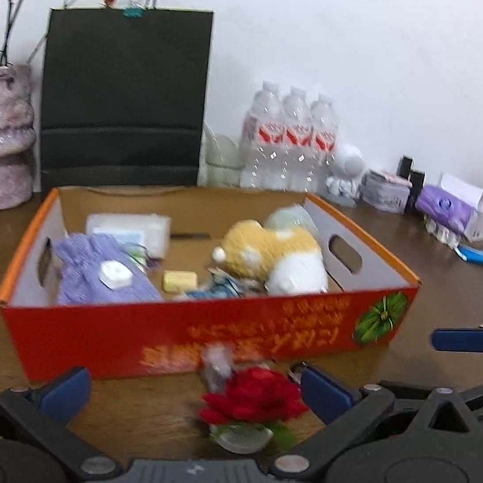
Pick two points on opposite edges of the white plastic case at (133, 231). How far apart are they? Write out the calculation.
Real size ≈ 9.1 cm
Edge pixels: (86, 220), (169, 240)
Size in the image = √((169 - 86)² + (240 - 220)²) = 85 px
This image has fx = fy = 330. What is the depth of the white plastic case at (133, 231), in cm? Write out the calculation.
Depth = focal length × real size / size in the image = 330 × 9.1 / 85 = 35.3 cm
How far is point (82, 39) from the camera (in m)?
0.364
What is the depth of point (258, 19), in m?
0.472
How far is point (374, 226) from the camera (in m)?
0.582
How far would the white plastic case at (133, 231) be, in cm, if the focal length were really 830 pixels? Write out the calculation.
Depth = focal length × real size / size in the image = 830 × 9.1 / 85 = 88.9 cm
